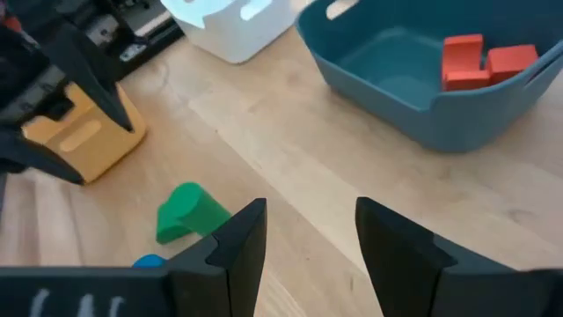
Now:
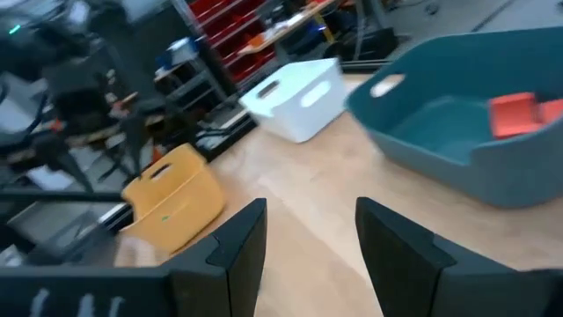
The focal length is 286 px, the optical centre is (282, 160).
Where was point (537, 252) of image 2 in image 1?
[465, 195]
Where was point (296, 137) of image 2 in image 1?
[231, 57]
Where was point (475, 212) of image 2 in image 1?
[416, 156]
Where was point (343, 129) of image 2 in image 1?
[286, 51]
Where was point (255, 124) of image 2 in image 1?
[181, 34]
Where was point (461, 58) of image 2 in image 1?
out of view
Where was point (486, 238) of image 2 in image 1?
[425, 181]
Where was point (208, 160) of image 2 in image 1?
[123, 75]
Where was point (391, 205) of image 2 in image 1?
[337, 144]
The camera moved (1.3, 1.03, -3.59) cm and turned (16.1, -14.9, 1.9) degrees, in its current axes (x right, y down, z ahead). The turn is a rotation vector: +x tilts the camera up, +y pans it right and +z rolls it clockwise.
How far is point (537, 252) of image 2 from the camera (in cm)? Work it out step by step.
Same point in image 1: (465, 195)
Lens distortion: small
Without the rotation = (465, 195) rotated by (-16.1, 14.9, -1.9) degrees = (623, 294)
Shift in x = 623 - 537 = 86 px
Pixels from centre = 623 - 282 = 341 px
Depth = (focal length · move right - pixels from centre · move ahead) / shift = (286 · 1.3 - 341 · (-3.59)) / 86 = (371.8 - (-1224.19)) / 86 = 1595.99 / 86 = 18.6 cm
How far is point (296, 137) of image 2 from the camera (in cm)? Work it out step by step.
Same point in image 1: (231, 57)
Lens distortion: small
Without the rotation = (231, 57) rotated by (-16.1, 14.9, -1.9) degrees = (305, 143)
Shift in x = 305 - 296 = 9 px, too small to triangulate
Estimated depth ≈ 46.8 cm
